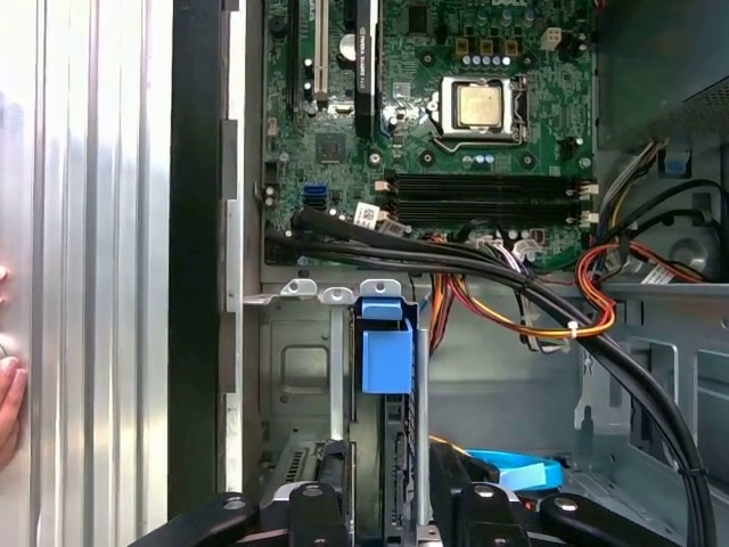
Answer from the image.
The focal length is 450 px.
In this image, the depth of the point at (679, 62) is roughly 258 mm.
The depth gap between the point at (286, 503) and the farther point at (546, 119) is 224 mm.
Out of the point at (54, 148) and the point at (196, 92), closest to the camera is the point at (196, 92).
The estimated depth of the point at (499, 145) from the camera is 329 mm.
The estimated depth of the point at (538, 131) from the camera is 333 mm.
